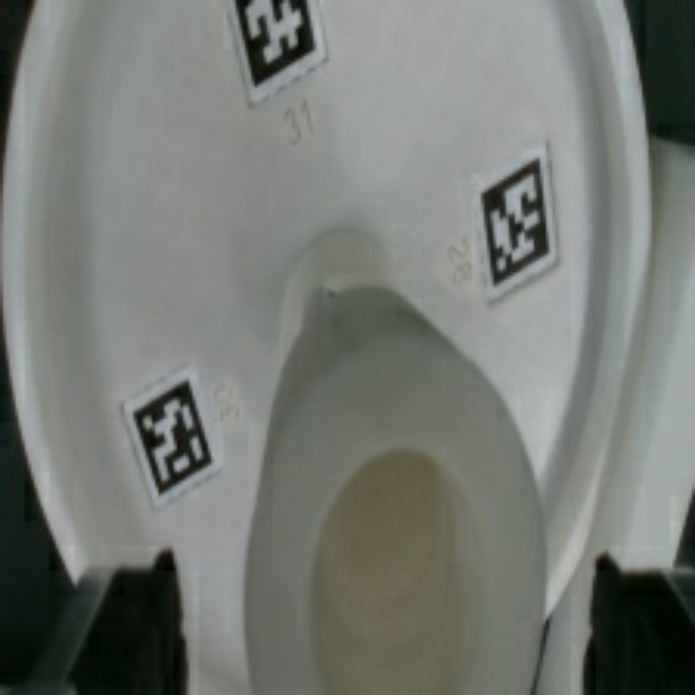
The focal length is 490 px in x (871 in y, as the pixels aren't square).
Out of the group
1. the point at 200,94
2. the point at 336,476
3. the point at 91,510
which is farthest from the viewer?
the point at 91,510

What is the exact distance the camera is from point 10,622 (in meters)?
0.184

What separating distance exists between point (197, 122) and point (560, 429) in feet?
0.468

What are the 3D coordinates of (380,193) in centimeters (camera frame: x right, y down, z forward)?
(0.9, -2.7, 15.9)

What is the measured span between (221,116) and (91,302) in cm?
5.4

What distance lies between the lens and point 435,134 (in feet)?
0.515

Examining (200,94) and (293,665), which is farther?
(200,94)

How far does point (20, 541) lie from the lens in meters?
0.177

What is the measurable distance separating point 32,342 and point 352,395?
128 mm

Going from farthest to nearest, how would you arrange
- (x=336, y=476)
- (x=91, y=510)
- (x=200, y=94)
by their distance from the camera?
(x=91, y=510)
(x=200, y=94)
(x=336, y=476)

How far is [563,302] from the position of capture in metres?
0.175

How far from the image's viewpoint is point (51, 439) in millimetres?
156

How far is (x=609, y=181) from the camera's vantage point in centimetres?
16.1

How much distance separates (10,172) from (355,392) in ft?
0.420

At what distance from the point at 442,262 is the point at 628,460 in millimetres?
75

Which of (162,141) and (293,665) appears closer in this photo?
(293,665)

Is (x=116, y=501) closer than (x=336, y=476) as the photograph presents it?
No

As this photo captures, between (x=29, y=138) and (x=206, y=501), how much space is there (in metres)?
0.085

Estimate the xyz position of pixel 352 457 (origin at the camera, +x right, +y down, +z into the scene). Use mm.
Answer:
(0, 9, 70)

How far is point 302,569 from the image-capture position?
0.071 metres

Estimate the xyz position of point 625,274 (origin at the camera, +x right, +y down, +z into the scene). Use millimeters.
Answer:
(91, -13, 164)

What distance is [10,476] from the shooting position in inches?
6.71

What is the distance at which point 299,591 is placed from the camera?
0.071 meters
